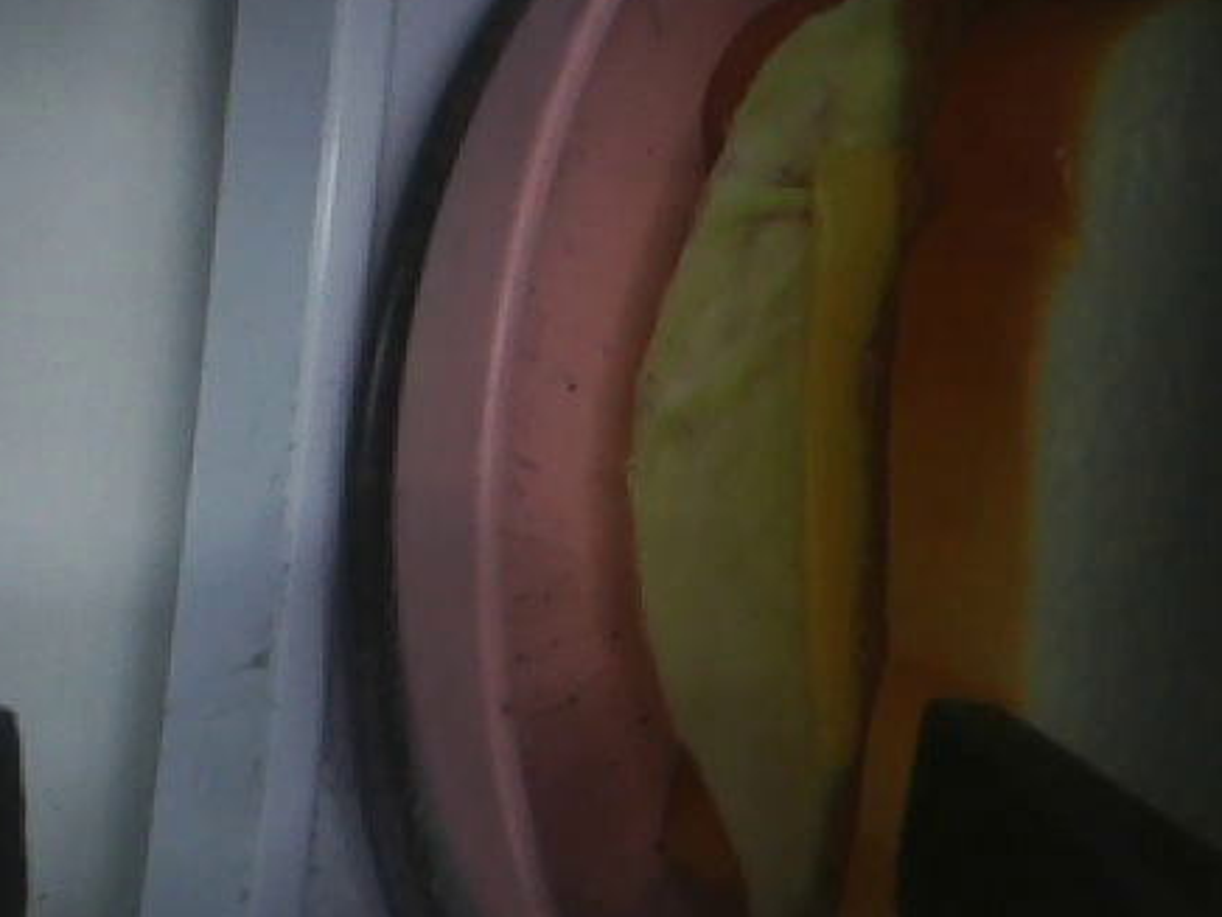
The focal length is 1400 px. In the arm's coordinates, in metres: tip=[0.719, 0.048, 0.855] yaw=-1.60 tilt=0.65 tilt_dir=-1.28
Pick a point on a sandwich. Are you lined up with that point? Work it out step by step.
Sandwich: pixel (889, 466)
Going straight down, the gripper lands at: (30, 554)
Gap right in the image ~ 0.089 m
Gap up in the image ~ 0.017 m
Image right, in the arm's axes = (cos(yaw), sin(yaw)) = (cos(-1.60), sin(-1.60)) = (-0.029, -1.000)
Image up, in the arm's axes = (-sin(yaw), cos(yaw)) = (1.000, -0.029)
Move = gap right * image right + gap up * image up = 0.089 * (-0.029, -1.000) + 0.017 * (1.000, -0.029) = (0.014, -0.089) m
Goal = tip + move = (0.719, 0.048) + (0.014, -0.089) = (0.733, -0.041) m
Length of the move = sqrt(0.014**2 + (-0.089)**2) = 0.090 m
Lined up (within 0.02 m)? 0.090 >= 0.02, so no
